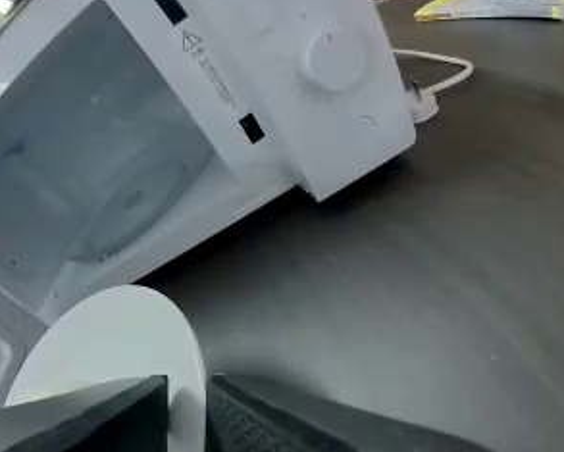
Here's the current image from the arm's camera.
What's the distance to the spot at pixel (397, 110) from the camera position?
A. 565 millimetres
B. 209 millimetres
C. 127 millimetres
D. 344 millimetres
B
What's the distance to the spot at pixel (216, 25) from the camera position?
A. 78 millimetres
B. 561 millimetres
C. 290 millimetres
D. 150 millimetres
D
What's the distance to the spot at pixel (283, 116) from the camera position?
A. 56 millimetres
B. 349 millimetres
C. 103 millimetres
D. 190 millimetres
D
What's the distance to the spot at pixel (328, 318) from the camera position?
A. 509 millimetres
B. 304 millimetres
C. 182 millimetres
C
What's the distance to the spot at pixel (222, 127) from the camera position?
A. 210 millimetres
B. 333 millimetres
A
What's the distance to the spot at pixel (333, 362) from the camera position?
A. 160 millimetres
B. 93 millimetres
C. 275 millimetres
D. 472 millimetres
A
